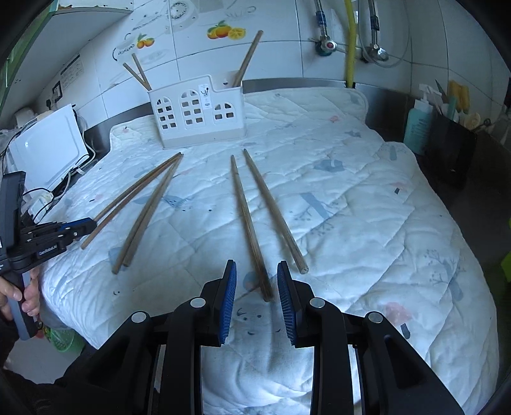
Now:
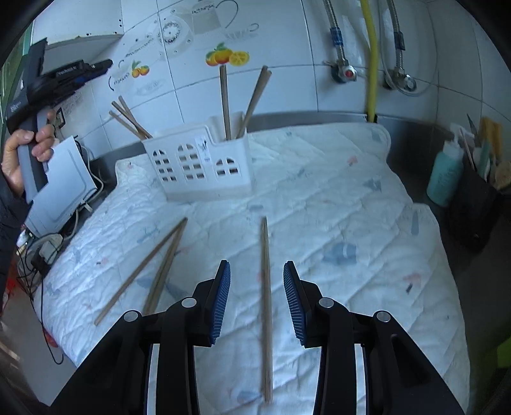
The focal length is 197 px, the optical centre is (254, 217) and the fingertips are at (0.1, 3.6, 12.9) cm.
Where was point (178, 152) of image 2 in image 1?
[181, 98]
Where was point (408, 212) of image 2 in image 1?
[386, 146]
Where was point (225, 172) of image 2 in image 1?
[222, 117]
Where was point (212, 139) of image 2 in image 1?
[213, 87]
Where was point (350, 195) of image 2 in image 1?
[333, 138]
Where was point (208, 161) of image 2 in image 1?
[208, 106]
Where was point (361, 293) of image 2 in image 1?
[352, 188]
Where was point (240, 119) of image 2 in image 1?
[235, 75]
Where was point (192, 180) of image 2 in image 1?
[191, 125]
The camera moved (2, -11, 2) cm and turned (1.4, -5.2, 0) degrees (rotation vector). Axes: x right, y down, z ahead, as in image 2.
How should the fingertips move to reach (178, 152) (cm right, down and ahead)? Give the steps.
In image 1: (181, 98)
Lens distortion: too large to triangulate
Depth ≈ 30.8 cm
Right of the camera ≈ -13.2 cm
Down from the camera ≈ -11.2 cm
From the fingertips = (right, down, depth) - fingertips = (-13.2, -11.2, 30.8) - (0.1, 3.6, 12.9) = (-13.3, -14.8, 17.9) cm
Would closing now pinch that exact spot? no
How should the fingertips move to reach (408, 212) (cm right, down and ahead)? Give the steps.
In image 1: (386, 146)
Lens distortion: too large to triangulate
Depth ≈ 23.3 cm
Right of the camera ≈ 23.5 cm
Down from the camera ≈ -0.7 cm
From the fingertips = (right, down, depth) - fingertips = (23.5, -0.7, 23.3) - (0.1, 3.6, 12.9) = (23.4, -4.3, 10.4) cm
Would closing now pinch that exact spot? no
